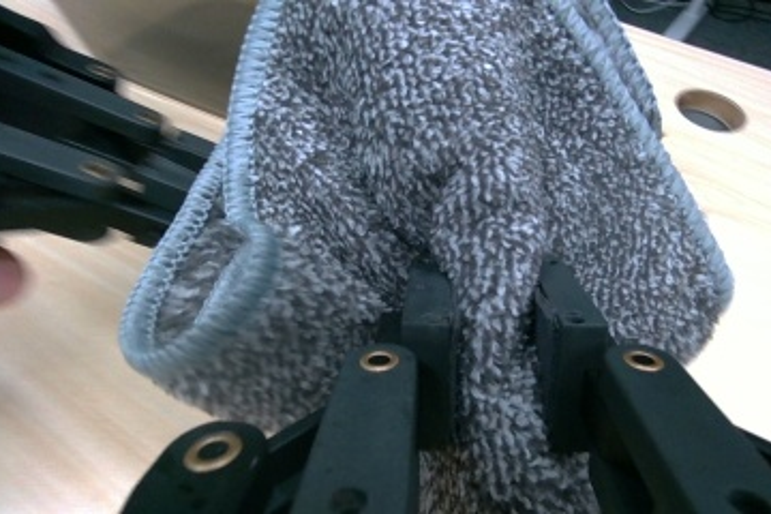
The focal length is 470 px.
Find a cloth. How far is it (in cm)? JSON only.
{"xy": [461, 161], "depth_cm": 9.1}
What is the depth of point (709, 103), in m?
0.35
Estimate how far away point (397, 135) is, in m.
0.09
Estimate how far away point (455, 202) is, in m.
0.09
